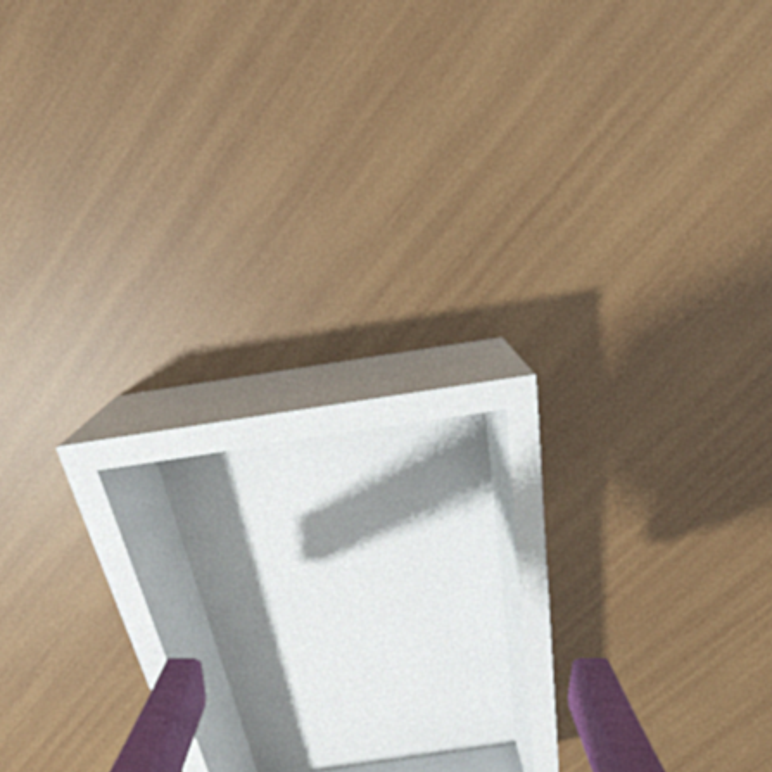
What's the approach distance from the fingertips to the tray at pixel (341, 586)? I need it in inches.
1.4
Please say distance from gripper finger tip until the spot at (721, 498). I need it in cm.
10.0
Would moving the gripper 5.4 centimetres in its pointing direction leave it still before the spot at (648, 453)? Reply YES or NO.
NO
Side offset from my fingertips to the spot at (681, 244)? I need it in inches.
right by 2.6
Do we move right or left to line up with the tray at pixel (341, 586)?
left
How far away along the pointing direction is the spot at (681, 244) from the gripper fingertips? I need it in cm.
4.1
